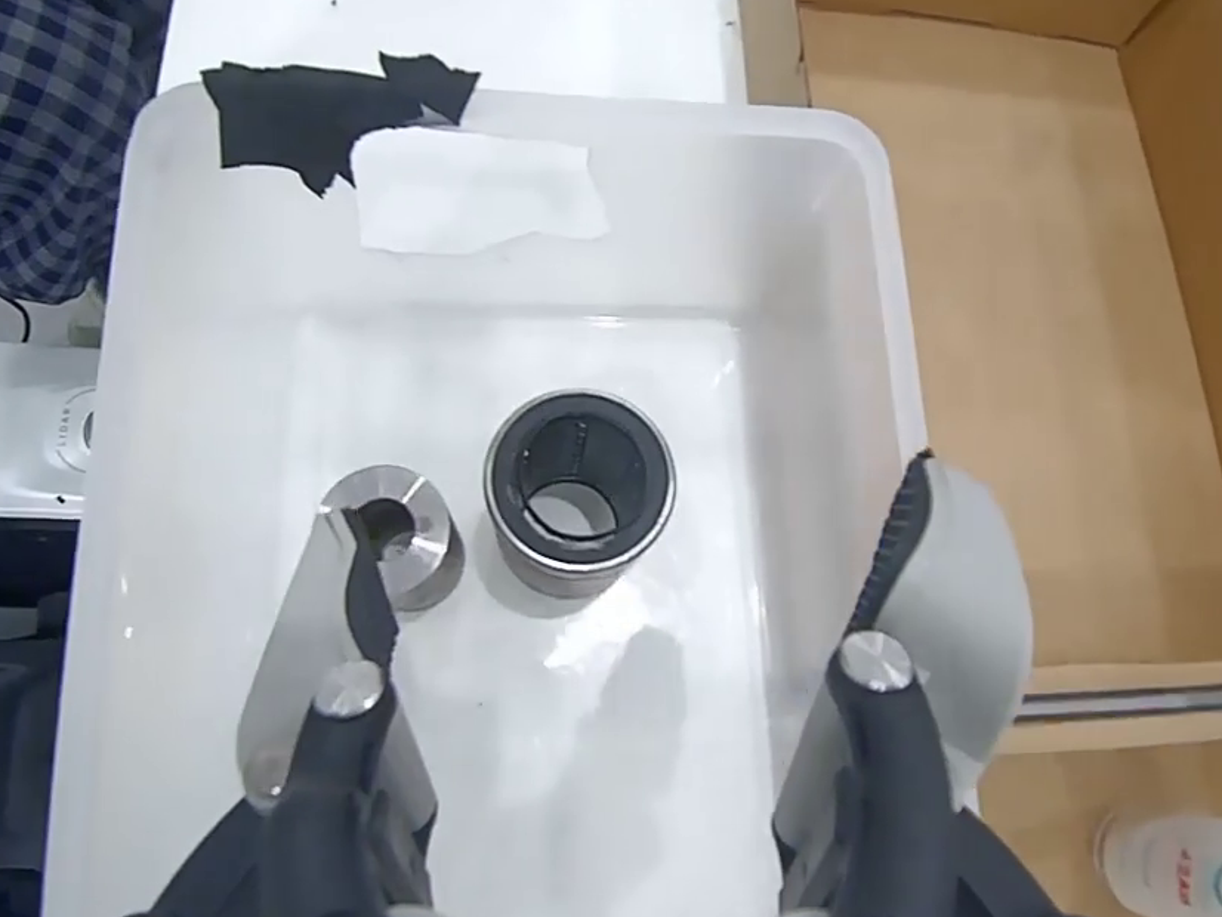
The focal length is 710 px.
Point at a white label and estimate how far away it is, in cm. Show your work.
Location: (484, 193)
Opposite edges: (355, 191), (598, 191)
Size in pixels = 598 − 355 = 243 px
Real size ≈ 7.1 cm
Distance from the camera = focal length × real size ÷ size in pixels = 710 × 7.1 ÷ 243 = 20.7 cm
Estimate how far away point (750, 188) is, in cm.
21.5
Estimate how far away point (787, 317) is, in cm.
25.2
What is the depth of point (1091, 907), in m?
0.246
